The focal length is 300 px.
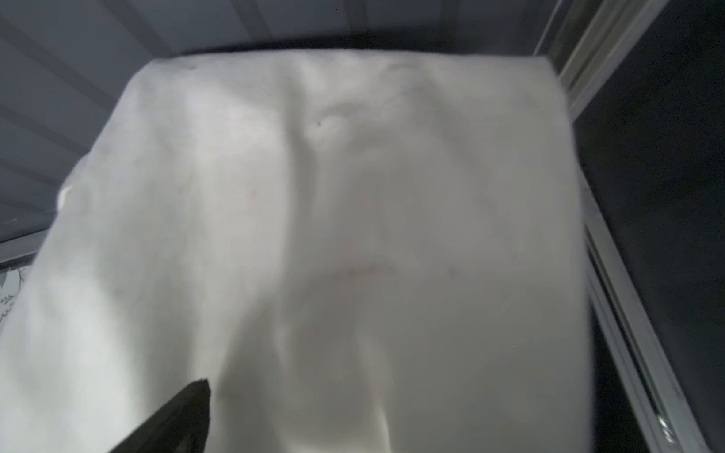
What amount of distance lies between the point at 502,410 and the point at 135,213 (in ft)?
0.458

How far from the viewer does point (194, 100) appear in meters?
0.127

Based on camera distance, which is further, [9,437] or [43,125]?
[43,125]

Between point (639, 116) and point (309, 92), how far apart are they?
21.4 cm

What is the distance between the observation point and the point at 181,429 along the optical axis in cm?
7.8

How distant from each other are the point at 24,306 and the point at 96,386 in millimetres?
40

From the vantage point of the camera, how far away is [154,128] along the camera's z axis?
124mm

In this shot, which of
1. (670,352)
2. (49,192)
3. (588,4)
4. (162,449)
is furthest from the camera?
(49,192)

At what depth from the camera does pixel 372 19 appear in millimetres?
178

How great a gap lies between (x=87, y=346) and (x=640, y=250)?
317mm

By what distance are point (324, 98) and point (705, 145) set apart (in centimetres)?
20.2

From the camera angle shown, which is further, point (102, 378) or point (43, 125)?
point (43, 125)

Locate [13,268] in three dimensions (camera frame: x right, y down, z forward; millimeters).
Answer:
(-335, 37, 277)

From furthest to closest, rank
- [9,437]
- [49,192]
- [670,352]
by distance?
[49,192], [670,352], [9,437]

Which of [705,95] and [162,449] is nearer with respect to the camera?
[162,449]

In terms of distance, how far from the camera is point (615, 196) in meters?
0.231

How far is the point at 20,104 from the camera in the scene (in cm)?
17.9

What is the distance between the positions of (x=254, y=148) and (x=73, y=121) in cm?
18.0

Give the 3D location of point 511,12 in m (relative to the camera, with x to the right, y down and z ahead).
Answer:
(0.096, -0.130, 0.195)

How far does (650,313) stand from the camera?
0.222 metres

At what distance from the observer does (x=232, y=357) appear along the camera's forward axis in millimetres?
99

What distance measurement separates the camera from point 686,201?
0.178m

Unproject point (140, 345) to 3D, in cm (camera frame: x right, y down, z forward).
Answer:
(-7.5, 3.7, 9.8)
